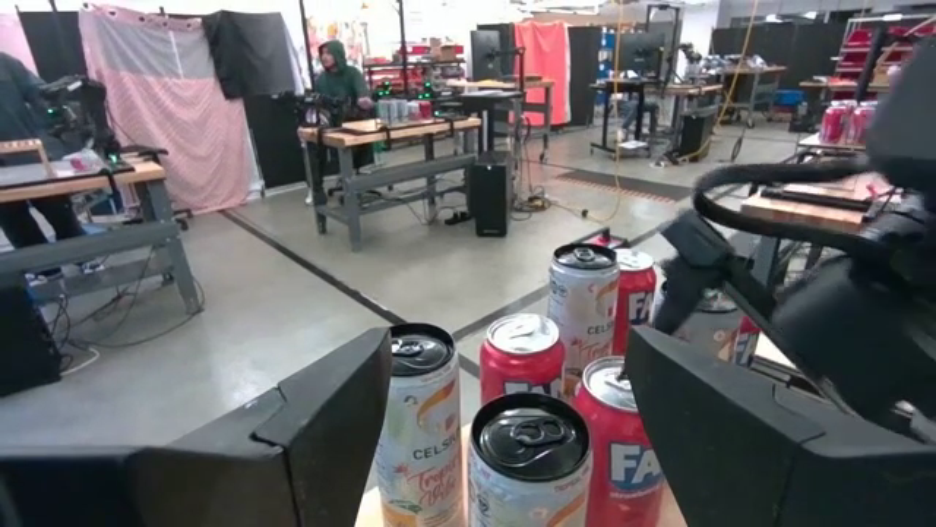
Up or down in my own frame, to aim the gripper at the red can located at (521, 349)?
In the end effector's frame, the vertical direction toward the red can located at (521, 349) is down.
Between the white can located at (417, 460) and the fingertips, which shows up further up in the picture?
The fingertips are further up in the picture.
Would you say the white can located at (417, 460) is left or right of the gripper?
With respect to the fingers, the white can located at (417, 460) is located on the left.
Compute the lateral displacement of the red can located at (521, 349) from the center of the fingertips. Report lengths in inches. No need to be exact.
The horizontal offset in the image from the tool tip to the red can located at (521, 349) is 1 in to the right.
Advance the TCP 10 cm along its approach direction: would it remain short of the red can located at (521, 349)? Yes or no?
yes
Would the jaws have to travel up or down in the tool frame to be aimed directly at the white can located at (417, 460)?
For pointing at the white can located at (417, 460), the required vertical shift in gripper coordinates is down.
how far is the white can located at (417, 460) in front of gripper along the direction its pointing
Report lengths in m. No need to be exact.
The along-axis distance from the fingertips to the white can located at (417, 460) works out to 0.13 m.
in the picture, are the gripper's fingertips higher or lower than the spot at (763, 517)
The gripper's fingertips are higher in the picture.
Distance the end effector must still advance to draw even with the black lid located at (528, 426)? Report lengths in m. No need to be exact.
The gripper's remaining advance to be level with the black lid located at (528, 426) is 0.08 m.
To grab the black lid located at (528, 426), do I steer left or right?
Relative to the end effector, the black lid located at (528, 426) falls on the right.
